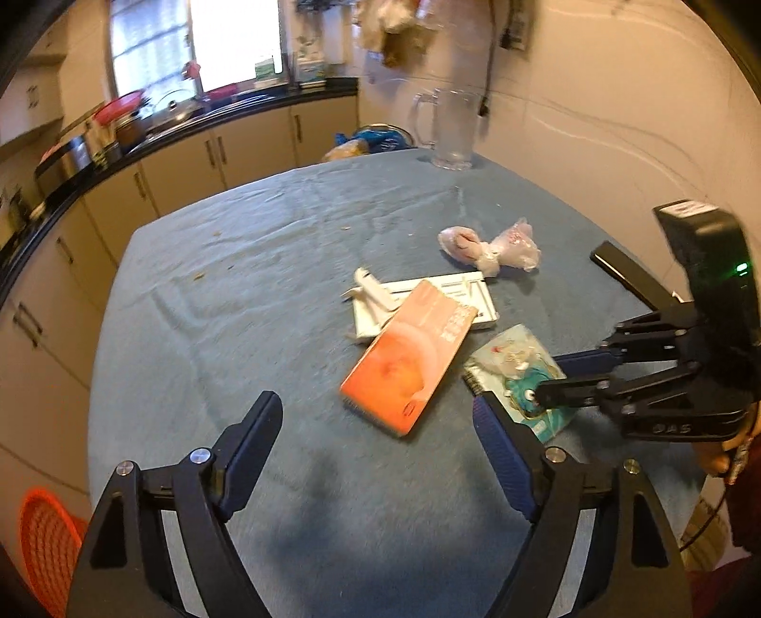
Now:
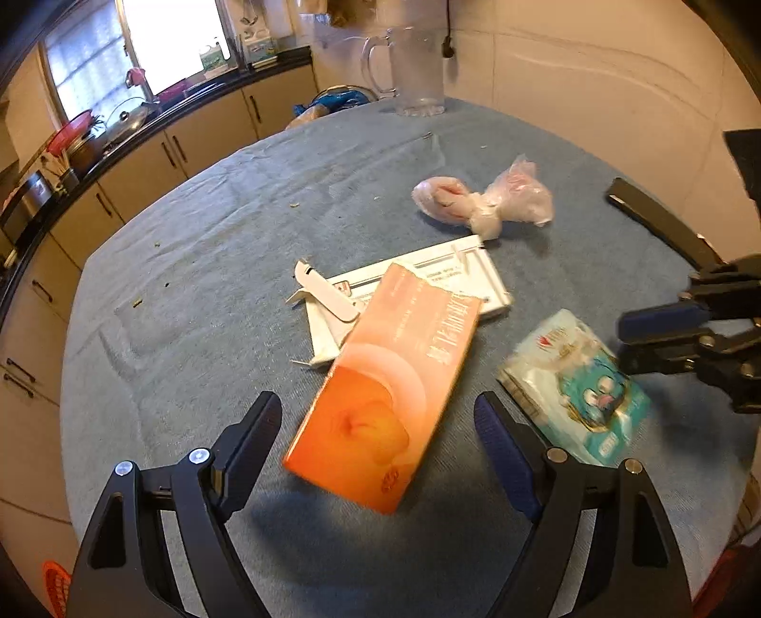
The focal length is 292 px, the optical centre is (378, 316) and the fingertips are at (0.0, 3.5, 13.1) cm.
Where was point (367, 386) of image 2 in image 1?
[401, 348]
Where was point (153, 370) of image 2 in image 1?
[214, 330]
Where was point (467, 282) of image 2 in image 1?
[469, 301]
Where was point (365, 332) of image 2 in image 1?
[403, 316]
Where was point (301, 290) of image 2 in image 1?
[354, 289]
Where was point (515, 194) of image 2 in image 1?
[512, 246]
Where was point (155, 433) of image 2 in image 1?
[212, 376]
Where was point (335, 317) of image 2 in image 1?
[380, 308]
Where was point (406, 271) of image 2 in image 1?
[432, 285]
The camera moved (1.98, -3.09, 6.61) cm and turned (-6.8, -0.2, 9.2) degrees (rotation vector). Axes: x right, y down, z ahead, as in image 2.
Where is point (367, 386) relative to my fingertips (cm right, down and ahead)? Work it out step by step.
In image 1: (401, 348)
Lens distortion: small
Without the rotation = (401, 348) rotated by (6.8, 0.2, -9.2) degrees = (404, 309)
Disparity in y = 309 - 386 = -77 px
Pixels from centre = 309 - 316 = -7 px
Depth = (focal length · move down - pixels from centre · move ahead) / disparity = (292 · (-3.09) - (-7) · 6.61) / (-77) = (-902.28 - (-46.27)) / (-77) = -856.01 / (-77) = 11.1 cm
Right of the camera = (x - centre x) · depth / focal length = (367 - 378) · 11.1 / 292 = -0.4 cm
Down from the camera = (y - centre y) · depth / focal length = (386 - 316) · 11.1 / 292 = 2.7 cm
From the fingertips = (right, down, depth) - fingertips = (-0.4, 2.7, 11.1) - (0.0, 3.5, 13.1) = (-0.4, -0.8, -2.0) cm
Is that point where the fingertips would close? maybe
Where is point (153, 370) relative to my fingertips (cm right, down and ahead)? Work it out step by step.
In image 1: (214, 330)
Lens distortion: too large to triangulate
Estimated depth ≈ 15.9 cm
Right of the camera ≈ -15.9 cm
Down from the camera ≈ 3.8 cm
From the fingertips = (right, down, depth) - fingertips = (-15.9, 3.8, 15.9) - (0.0, 3.5, 13.1) = (-15.9, 0.3, 2.8) cm
Is that point where the fingertips would close? no
